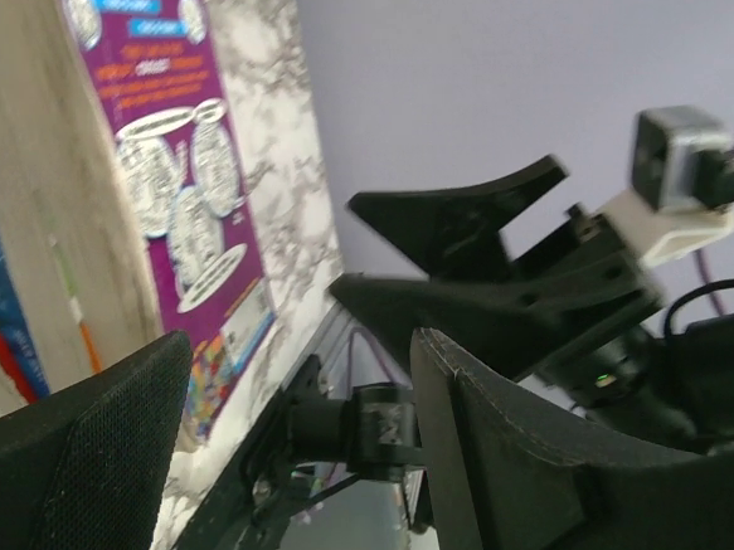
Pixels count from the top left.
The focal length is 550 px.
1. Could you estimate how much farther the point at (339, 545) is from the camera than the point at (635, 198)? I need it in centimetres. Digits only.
39.4
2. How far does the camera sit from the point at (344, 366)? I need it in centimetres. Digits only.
72.4
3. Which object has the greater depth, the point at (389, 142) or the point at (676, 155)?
point at (389, 142)
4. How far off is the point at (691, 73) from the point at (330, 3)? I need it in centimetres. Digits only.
42.1
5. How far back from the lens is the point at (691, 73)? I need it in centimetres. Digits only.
62.3
